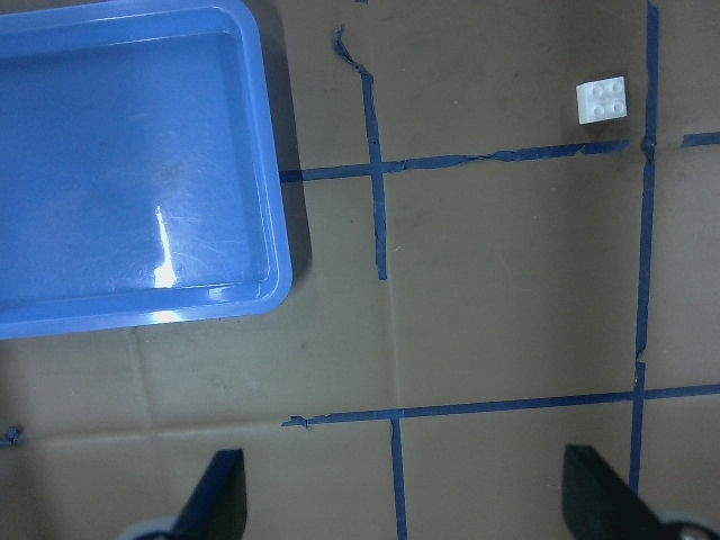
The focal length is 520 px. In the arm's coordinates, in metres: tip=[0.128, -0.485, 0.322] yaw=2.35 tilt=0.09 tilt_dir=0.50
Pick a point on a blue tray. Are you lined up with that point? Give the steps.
Blue tray: pixel (141, 203)
Where the gripper would land: (385, 269)
Offset right in the image ≈ -0.219 m
Offset up in the image ≈ 0.066 m
Image right, in the arm's axes = (cos(yaw), sin(yaw)) = (cos(2.35), sin(2.35)) = (-0.703, 0.711)
Image up, in the arm's axes = (-sin(yaw), cos(yaw)) = (-0.711, -0.703)
Move = offset right × image right + offset up × image up = -0.219 × (-0.703, 0.711) + 0.066 × (-0.711, -0.703) = (0.107, -0.202) m
Target = tip + move = (0.128, -0.485) + (0.107, -0.202) = (0.235, -0.687) m
Length of the move = √(0.107² + (-0.202)²) = 0.229 m
Lined up (within 0.02 m)? 0.229 ≥ 0.02, so no
